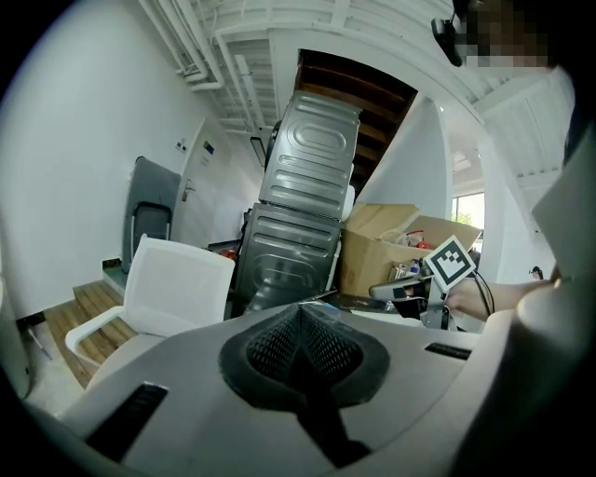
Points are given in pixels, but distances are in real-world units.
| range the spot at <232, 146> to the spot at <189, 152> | 1.36 metres |
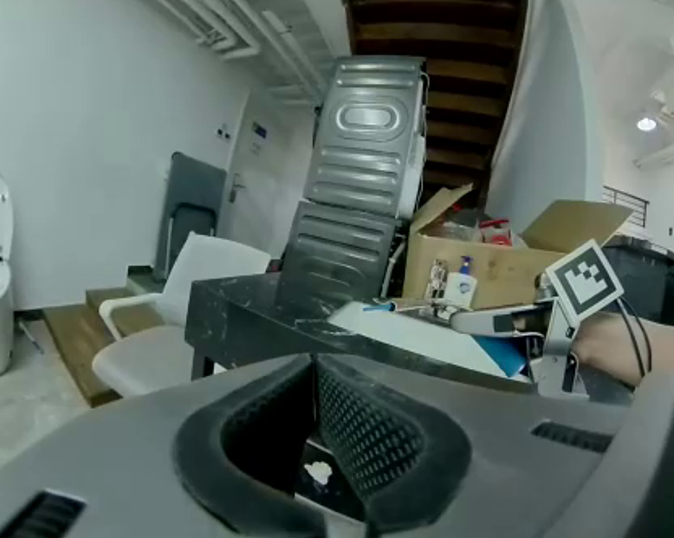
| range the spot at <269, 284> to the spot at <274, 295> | 0.10 metres |
